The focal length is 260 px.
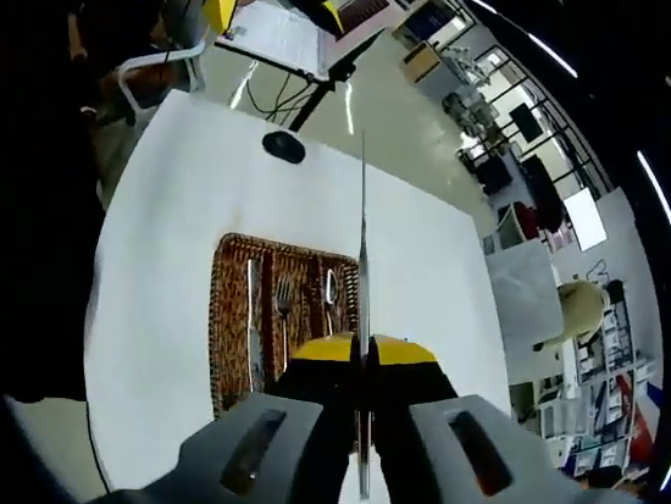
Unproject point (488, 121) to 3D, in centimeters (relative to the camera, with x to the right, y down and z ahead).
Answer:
(310.0, -262.2, 410.3)

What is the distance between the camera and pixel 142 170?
1.101 ft

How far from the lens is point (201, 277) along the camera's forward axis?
356 mm

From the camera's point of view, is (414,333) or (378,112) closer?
(414,333)

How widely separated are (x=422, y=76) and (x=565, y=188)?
147.74 inches

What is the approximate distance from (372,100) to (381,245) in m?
2.86

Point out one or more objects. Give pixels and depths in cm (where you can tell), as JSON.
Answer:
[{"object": "fork", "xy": [283, 320], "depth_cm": 40.4}, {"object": "tray", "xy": [221, 332], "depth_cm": 34.3}, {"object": "knife", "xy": [361, 245]}, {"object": "spoon", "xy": [331, 300], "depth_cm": 45.2}]

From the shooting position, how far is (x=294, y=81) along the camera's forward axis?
1.92 metres

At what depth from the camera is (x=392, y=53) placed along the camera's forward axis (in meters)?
4.07

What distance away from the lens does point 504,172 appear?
3624 mm

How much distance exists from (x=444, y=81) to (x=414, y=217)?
4574 mm

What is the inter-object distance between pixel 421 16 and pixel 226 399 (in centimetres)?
657.9

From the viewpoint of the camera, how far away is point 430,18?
143.77 inches

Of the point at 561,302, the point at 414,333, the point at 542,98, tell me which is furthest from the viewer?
the point at 542,98

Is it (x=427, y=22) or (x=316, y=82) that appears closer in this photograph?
(x=316, y=82)

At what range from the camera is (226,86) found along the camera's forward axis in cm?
149.5

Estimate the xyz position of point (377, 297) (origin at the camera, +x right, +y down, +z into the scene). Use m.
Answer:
(0.089, 0.098, 0.547)

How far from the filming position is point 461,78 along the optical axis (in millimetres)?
3679
